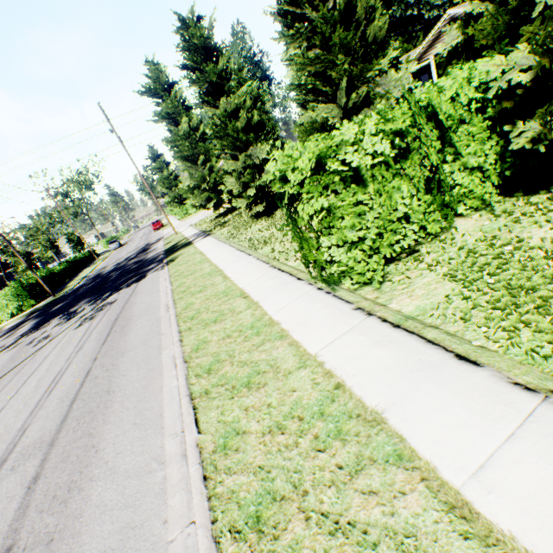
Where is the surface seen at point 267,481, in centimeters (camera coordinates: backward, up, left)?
(-281, -209, 9)

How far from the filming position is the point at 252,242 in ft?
39.7

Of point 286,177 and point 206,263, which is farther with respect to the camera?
point 206,263

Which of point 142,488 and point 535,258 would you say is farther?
point 535,258

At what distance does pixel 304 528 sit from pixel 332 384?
58.2 inches

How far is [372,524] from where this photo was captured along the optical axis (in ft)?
7.16

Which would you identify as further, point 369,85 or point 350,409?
point 369,85

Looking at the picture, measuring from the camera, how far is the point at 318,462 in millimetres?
2766

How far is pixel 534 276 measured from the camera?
382cm

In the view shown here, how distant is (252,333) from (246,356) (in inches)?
24.6

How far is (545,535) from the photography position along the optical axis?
1.79 meters

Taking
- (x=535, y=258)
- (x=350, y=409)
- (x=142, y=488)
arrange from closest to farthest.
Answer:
(x=350, y=409)
(x=142, y=488)
(x=535, y=258)

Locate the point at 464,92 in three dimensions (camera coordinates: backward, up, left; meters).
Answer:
(-4.97, 3.32, -3.38)

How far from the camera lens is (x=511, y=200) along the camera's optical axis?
586 centimetres

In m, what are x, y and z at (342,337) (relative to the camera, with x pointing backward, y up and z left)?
(-4.23, -0.93, -1.01)

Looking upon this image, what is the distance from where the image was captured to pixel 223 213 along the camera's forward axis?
1049 inches

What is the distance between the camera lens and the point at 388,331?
3938mm

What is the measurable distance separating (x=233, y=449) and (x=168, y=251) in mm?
18336

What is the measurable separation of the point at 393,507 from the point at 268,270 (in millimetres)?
6272

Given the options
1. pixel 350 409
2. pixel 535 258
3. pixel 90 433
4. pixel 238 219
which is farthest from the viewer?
pixel 238 219

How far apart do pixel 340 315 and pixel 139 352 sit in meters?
5.34

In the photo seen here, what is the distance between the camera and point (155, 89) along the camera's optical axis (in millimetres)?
20062

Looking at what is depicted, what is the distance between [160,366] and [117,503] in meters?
2.77
